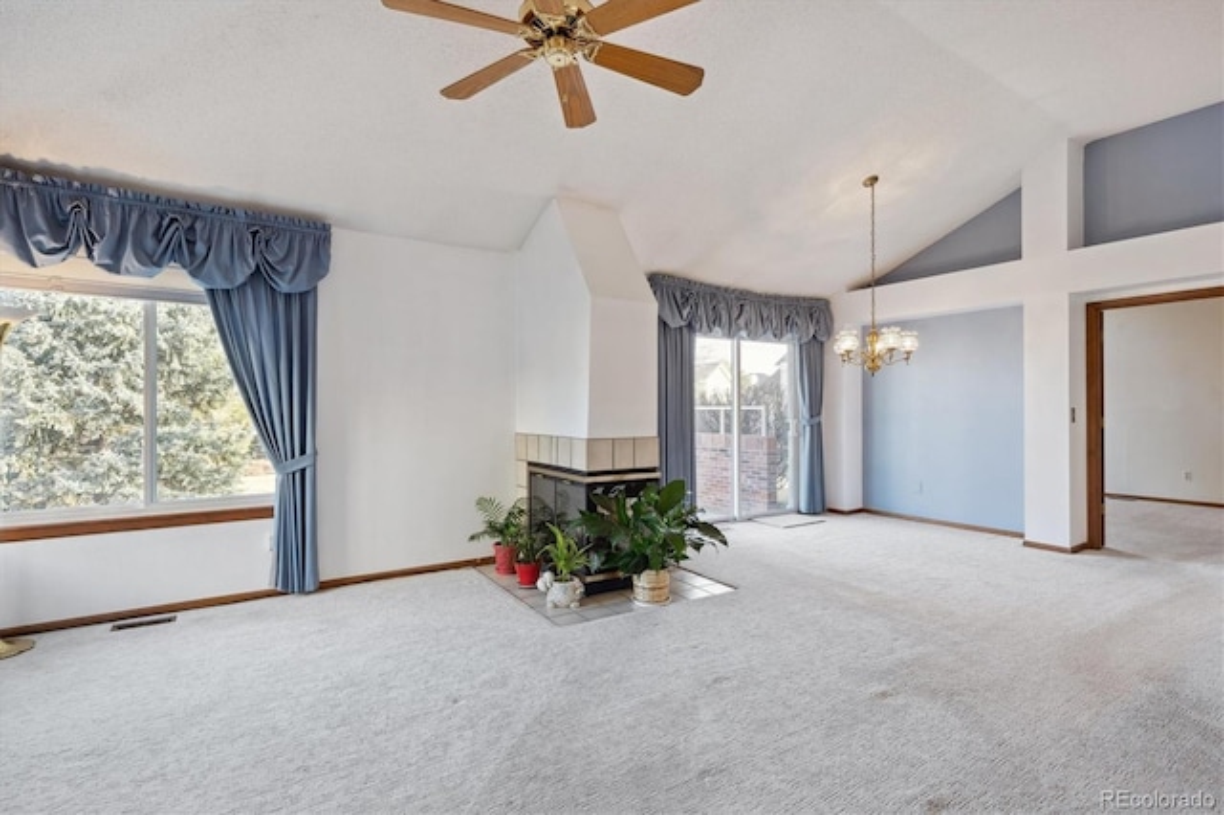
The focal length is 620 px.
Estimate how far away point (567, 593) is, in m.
3.960
